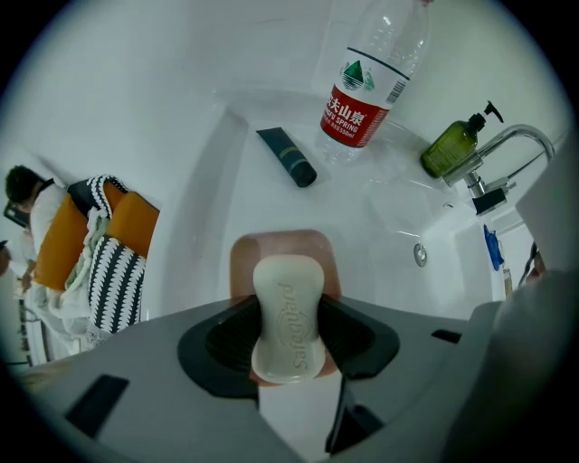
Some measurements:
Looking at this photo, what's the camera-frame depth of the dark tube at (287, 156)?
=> 13.8 cm.
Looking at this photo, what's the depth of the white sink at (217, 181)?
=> 13.3 cm.
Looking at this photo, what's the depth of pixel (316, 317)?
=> 8.5 cm.
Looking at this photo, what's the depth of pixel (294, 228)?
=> 13.1 cm.
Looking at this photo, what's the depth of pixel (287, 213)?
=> 13.5 cm.
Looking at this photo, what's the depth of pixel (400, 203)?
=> 16.2 cm.
